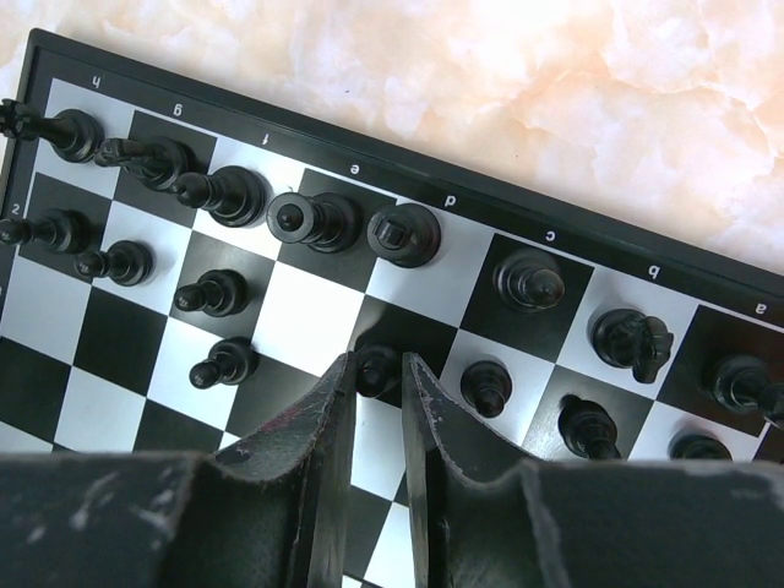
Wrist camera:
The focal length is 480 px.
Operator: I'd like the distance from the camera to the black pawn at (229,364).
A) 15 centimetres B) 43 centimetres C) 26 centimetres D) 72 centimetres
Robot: A)
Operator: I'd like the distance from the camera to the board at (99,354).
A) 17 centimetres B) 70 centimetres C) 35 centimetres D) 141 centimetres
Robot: A)
